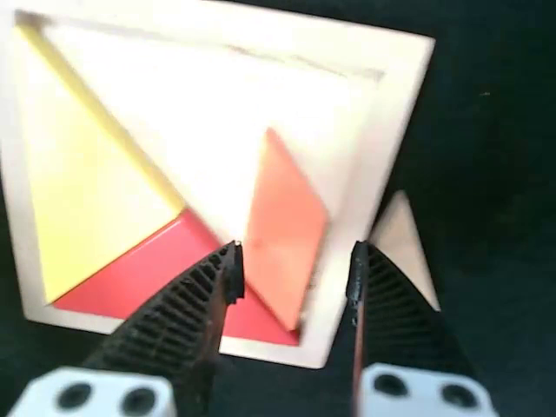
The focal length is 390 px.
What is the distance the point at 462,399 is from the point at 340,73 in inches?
3.36

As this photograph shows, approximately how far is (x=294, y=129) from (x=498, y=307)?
10.4cm

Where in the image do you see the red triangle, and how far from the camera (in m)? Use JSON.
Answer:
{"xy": [161, 274], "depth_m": 0.143}

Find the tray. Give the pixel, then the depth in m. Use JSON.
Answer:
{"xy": [393, 104], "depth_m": 0.115}

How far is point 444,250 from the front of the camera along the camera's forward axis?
0.461 feet

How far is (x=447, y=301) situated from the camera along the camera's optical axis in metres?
0.151

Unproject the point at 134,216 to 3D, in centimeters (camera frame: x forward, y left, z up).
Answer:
(13.5, 4.7, -0.5)

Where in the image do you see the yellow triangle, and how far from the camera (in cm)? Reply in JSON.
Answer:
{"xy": [88, 182], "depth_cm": 13.0}

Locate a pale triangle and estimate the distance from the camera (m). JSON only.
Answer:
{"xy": [408, 239], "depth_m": 0.136}

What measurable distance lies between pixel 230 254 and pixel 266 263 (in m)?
0.025

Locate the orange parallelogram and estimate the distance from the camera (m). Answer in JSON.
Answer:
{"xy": [282, 229], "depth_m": 0.138}

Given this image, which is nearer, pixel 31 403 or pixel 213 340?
pixel 31 403

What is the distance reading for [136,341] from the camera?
0.088m

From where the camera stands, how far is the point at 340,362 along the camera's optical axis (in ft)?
0.551

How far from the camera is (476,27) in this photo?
0.110 meters

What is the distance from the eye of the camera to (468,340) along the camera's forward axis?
15.8cm

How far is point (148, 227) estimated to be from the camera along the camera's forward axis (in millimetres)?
136

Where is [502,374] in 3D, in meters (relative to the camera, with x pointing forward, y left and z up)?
(0.164, -0.096, -0.072)

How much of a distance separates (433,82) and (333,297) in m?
0.081

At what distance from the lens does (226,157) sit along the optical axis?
12.7 centimetres

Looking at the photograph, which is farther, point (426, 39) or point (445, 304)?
point (445, 304)

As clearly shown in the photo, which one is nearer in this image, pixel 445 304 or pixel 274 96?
pixel 274 96
